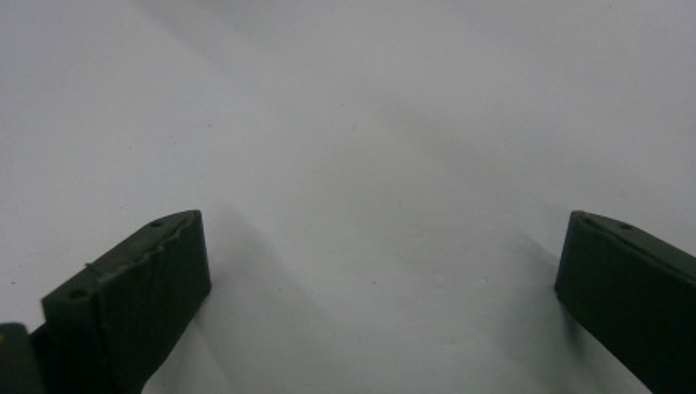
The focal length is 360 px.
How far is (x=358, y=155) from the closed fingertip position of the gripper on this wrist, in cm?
2.4

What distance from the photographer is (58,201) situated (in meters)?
0.119

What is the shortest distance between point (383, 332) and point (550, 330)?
46 millimetres

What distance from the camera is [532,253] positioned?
107 mm

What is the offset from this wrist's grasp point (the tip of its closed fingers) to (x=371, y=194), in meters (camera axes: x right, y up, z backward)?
(-0.001, 0.007, -0.004)

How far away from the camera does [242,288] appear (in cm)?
10.5

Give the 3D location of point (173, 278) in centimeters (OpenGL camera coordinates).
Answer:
(-3.6, -1.7, -7.4)

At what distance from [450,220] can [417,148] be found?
2.8 centimetres

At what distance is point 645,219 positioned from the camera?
110 mm

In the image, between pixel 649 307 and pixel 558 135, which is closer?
pixel 649 307

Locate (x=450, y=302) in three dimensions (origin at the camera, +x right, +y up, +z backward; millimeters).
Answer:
(29, -30, -102)

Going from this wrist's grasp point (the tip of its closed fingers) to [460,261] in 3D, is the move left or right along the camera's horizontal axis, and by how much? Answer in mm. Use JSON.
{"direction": "right", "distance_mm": 25}

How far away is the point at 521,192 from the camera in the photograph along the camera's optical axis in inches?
4.54

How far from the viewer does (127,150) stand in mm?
127

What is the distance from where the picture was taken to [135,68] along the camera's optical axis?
142 millimetres

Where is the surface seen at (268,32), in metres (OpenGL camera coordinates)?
(-0.033, 0.069, -0.149)

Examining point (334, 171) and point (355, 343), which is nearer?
point (355, 343)

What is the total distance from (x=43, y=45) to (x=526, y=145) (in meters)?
0.196

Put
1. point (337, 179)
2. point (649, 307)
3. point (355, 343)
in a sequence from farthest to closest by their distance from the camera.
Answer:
1. point (337, 179)
2. point (355, 343)
3. point (649, 307)

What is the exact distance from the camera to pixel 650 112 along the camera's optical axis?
0.419 ft

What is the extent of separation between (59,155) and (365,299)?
0.391ft

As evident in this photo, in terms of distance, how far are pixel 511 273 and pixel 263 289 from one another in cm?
7.3

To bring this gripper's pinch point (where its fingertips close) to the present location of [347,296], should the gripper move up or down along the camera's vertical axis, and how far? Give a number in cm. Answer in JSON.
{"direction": "down", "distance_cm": 2.2}

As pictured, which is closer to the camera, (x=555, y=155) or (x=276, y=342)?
(x=276, y=342)

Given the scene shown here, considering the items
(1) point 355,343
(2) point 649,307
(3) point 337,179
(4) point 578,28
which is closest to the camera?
(2) point 649,307

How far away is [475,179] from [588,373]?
0.062 meters

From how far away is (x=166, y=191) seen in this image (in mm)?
120
